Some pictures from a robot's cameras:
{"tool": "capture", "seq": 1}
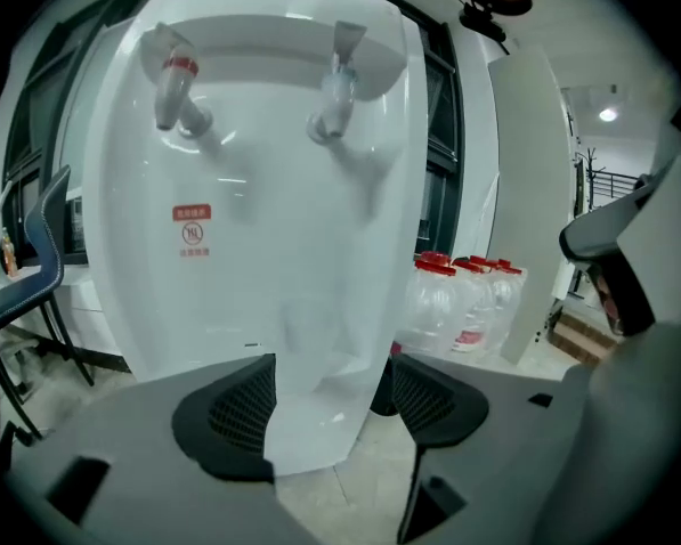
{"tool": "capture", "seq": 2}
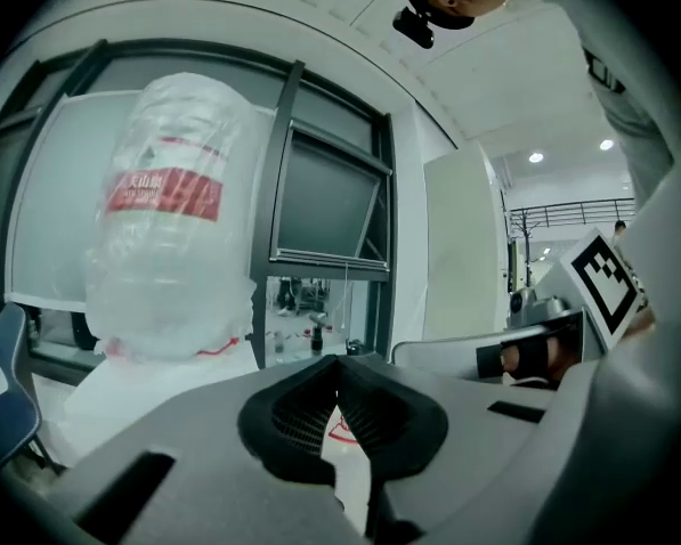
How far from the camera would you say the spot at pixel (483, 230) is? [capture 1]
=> about 858 mm
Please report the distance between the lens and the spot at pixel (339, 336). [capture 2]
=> about 1543 mm
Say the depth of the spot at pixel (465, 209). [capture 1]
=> about 962 mm
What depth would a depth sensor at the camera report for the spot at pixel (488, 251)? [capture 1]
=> about 848 mm
